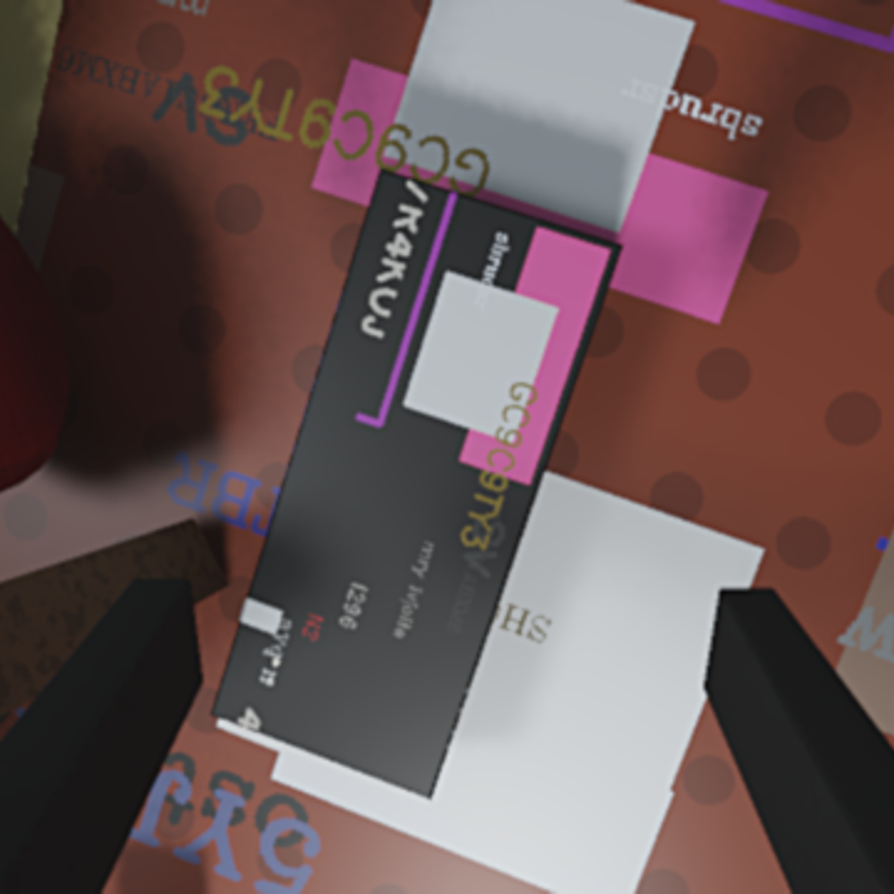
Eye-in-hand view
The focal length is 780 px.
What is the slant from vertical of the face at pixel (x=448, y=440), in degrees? 90
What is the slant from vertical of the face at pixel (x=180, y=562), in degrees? 0
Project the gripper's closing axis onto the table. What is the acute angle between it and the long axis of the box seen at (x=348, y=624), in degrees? 73
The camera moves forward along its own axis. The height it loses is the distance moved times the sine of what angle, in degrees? 80
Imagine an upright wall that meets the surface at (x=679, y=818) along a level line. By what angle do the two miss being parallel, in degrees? 90
